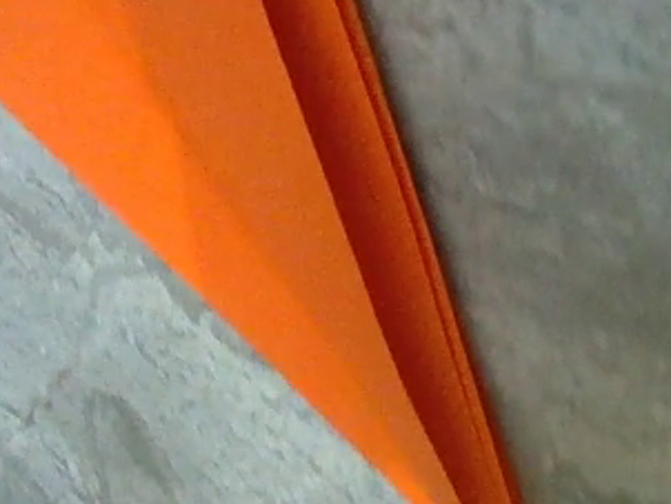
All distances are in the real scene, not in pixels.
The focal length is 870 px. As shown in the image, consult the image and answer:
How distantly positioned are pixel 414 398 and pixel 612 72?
0.04m

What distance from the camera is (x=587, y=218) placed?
7.7 centimetres

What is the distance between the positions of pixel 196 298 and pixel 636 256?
0.240 ft

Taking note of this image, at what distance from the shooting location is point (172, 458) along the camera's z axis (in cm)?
15.4

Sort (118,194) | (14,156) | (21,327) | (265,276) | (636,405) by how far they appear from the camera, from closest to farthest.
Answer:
(636,405)
(265,276)
(118,194)
(14,156)
(21,327)

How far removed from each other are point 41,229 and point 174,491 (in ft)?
0.17

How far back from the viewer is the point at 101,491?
0.607ft

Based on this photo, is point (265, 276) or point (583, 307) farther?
point (265, 276)

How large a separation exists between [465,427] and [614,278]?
1.06 inches

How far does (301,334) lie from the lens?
11.3cm

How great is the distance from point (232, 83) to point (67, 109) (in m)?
0.04

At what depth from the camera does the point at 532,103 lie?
7.7cm

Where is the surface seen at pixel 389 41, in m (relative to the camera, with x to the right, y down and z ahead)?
(0.006, -0.021, 0.087)

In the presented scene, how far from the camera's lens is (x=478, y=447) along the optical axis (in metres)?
0.09

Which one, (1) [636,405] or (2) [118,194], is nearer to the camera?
(1) [636,405]

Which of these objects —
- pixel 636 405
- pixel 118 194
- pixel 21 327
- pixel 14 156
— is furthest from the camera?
pixel 21 327

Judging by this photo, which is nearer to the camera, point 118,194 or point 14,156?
point 118,194

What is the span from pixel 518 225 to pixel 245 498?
0.08 m

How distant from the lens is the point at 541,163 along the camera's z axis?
0.257ft

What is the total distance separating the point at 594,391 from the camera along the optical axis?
0.08 m

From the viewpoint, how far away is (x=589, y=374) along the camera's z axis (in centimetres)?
8.2

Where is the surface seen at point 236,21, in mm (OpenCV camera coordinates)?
(-11, -26, 101)

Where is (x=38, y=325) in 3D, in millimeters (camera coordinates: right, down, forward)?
(-58, 15, 177)
